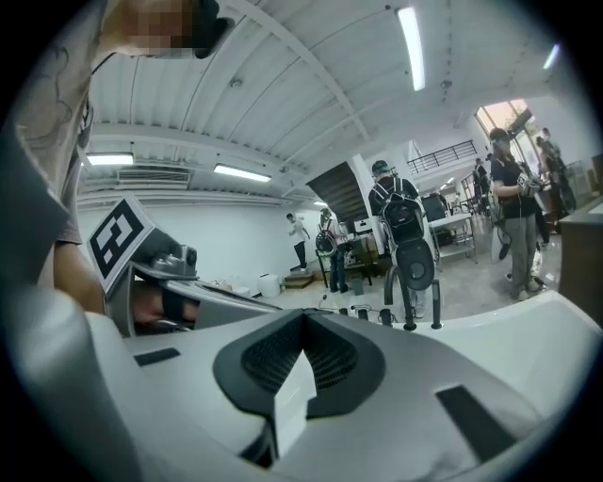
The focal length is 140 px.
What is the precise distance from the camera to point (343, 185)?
3.878m

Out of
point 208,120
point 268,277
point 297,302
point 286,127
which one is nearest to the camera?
point 208,120

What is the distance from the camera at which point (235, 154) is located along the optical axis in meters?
2.006

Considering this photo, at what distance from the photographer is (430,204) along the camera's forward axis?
7.074 feet

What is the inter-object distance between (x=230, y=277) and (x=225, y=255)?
1.784 feet

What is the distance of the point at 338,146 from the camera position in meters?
2.708

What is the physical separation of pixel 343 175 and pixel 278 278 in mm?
3199

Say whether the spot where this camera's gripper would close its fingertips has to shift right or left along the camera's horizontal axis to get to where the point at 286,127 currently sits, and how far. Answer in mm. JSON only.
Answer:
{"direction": "left", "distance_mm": 238}

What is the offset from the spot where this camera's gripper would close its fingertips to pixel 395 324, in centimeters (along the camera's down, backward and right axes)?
(31.5, -38.1, 40.6)

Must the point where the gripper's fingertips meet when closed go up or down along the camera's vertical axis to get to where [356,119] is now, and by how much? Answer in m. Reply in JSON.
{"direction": "up", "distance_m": 1.970}

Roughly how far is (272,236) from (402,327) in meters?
4.033

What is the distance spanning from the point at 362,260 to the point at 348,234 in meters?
1.246

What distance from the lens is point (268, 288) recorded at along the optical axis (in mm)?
3238

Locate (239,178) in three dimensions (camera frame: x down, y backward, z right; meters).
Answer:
(-1.399, -2.984, -1.442)

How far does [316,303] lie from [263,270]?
1.968m

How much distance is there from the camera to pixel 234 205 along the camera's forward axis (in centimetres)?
347.9

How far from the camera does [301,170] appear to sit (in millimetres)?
3222

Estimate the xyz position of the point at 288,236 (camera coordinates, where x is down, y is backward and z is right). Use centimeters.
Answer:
(-6.4, -473.1, -44.7)

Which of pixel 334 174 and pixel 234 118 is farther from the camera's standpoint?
pixel 334 174

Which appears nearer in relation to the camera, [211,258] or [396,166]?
[396,166]

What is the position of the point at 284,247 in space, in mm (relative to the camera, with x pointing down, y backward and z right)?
(272, -4495, -577)

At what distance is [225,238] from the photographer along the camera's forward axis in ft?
10.428

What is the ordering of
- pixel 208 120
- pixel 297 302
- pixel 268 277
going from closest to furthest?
pixel 208 120 < pixel 297 302 < pixel 268 277

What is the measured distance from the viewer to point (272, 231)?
428.3 cm

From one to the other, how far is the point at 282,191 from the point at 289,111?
2.680m

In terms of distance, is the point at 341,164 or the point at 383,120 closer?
the point at 383,120

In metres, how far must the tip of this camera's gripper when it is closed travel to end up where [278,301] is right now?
3.062
